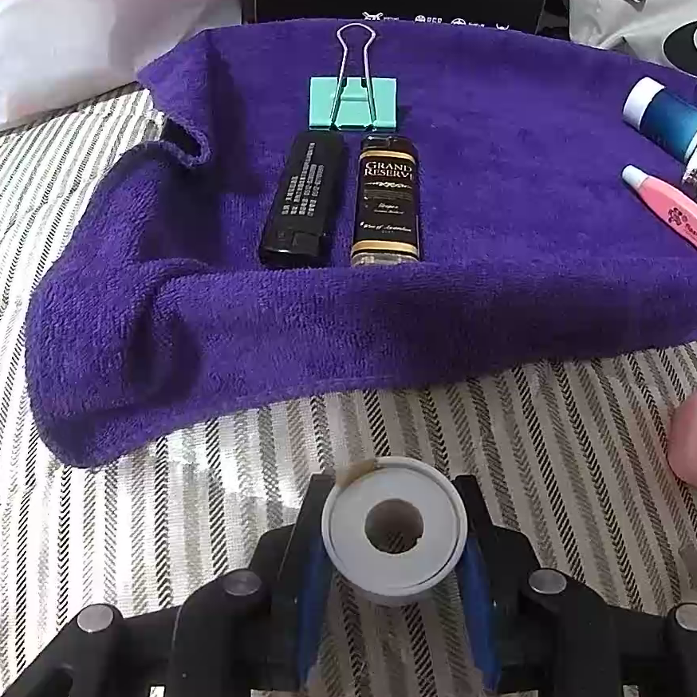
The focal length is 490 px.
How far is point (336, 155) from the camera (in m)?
0.18
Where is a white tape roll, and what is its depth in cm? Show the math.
Location: (392, 525)
Opposite edges: (336, 567), (452, 485)
Span in the image = sqrt((452 - 336)**2 + (567 - 485)**2) = 142 px
Physical span ~ 2.9 cm
Depth = focal length * physical span / span in the image = 490 * 2.9 / 142 = 10.0 cm
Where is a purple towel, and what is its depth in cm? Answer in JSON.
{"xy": [158, 324], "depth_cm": 10.9}
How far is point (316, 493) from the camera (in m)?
0.10
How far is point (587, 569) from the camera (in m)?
0.12
